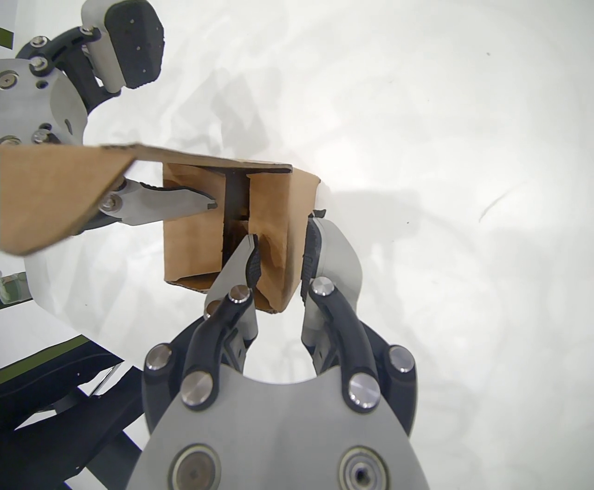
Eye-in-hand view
1. Camera distance of the spot at <481, 55>?
1. 1.5 centimeters
2. 3.1 centimeters
3. 12.8 centimeters
4. 6.2 centimeters
3
2. need distance the spot at <481, 55> to the spot at <385, 376>
1. 12.1 centimeters
2. 19.9 centimeters
3. 32.5 centimeters
4. 53.1 centimeters
2
3. Which would the camera see as farther away: the spot at <385, 376> or the spot at <106, 402>?
1. the spot at <106, 402>
2. the spot at <385, 376>
1
4. Please tell me the depth of the spot at <425, 50> as seen from the camera.
1. 25.0 centimeters
2. 4.2 centimeters
3. 13.8 centimeters
4. 7.7 centimeters
3
5. From this vantage point, how far off is the spot at <283, 247>?
1. 6.6 centimeters
2. 3.4 centimeters
3. 1.7 centimeters
4. 12.9 centimeters
4
6. For this image, determine the depth of the spot at <466, 276>.
1. 30.5 centimeters
2. 15.6 centimeters
3. 4.1 centimeters
4. 8.0 centimeters
2
7. Could you estimate how far the spot at <493, 452> is from the camera?
1. 16.9 centimeters
2. 11.6 centimeters
1
8. Compute the norm of the vector from the spot at <425, 50> to the spot at <106, 402>.
1. 97.9 centimeters
2. 149.1 centimeters
3. 64.3 centimeters
4. 42.2 centimeters
1
